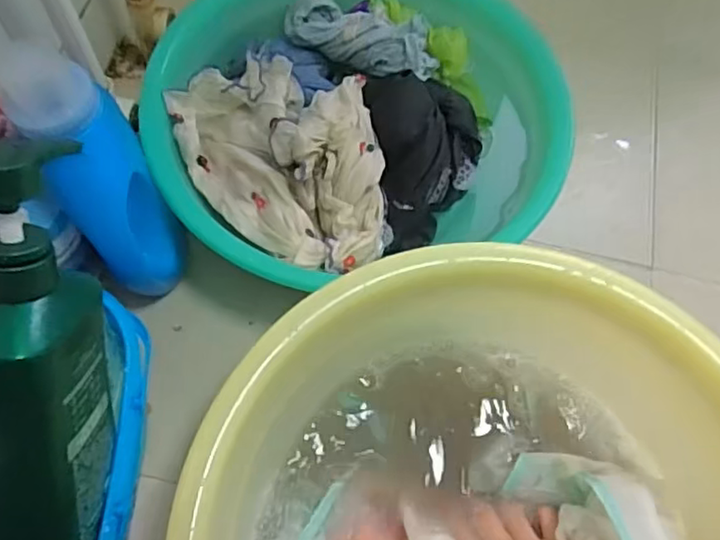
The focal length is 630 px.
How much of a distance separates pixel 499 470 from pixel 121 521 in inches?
10.64

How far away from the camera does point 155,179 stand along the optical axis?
1.668 feet

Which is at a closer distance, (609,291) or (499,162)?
(609,291)

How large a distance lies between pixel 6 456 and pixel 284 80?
0.382 meters

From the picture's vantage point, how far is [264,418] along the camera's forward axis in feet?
1.332

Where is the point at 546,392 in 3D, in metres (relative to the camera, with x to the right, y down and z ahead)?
(0.150, 0.098, 0.503)

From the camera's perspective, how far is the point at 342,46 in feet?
2.001

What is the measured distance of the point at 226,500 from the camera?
1.249 feet

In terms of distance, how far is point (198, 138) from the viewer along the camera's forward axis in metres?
0.548

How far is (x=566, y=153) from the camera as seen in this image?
538 millimetres

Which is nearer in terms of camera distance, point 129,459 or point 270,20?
point 129,459

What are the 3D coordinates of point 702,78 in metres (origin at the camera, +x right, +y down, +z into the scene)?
(0.441, -0.246, 0.808)

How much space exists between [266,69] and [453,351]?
30.4cm

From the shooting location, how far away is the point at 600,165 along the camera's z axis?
69.7 centimetres

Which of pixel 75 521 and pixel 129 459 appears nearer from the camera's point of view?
pixel 75 521

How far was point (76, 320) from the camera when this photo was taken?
1.054 ft

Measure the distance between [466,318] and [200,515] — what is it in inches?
9.71

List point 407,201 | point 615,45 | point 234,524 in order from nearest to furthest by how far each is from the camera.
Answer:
point 234,524 → point 407,201 → point 615,45

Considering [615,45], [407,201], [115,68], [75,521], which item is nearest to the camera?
[75,521]

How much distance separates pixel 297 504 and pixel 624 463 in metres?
0.249

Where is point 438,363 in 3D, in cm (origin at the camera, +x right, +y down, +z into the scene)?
(6.3, 7.4, 49.8)

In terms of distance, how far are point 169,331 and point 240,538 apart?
0.220 m

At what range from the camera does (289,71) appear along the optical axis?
579 mm
